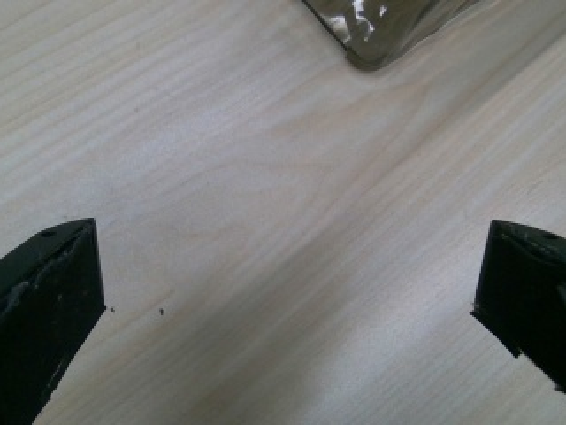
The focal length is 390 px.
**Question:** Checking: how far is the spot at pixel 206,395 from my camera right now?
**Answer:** 5 inches

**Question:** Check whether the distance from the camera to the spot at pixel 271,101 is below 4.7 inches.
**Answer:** nope

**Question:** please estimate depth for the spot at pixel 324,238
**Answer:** 6 inches

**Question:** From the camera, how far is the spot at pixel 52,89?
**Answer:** 5 inches

